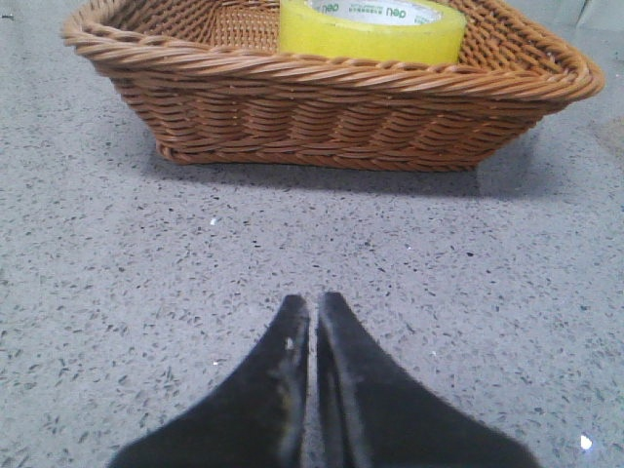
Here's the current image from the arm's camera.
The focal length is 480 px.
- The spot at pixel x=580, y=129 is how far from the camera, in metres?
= 0.336
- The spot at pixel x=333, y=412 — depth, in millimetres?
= 78
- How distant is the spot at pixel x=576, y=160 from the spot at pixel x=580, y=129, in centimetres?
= 5.4
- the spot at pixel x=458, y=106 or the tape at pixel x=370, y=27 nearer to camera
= spot at pixel x=458, y=106
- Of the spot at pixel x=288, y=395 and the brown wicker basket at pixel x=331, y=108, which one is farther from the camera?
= brown wicker basket at pixel x=331, y=108
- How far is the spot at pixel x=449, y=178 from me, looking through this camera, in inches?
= 10.3
